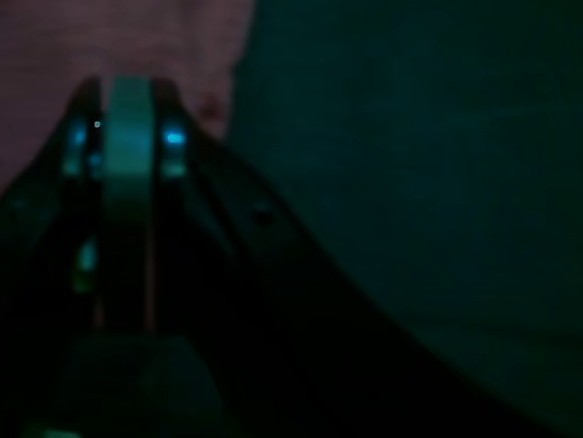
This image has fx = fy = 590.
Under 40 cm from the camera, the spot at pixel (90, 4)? Yep
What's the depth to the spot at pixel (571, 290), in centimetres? Approximately 20.6 cm
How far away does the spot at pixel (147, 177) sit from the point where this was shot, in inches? Approximately 3.5 in
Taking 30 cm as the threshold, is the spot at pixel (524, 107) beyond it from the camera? Nope
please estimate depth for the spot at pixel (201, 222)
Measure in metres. Approximately 0.080 m
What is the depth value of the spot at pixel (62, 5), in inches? Approximately 6.1 in
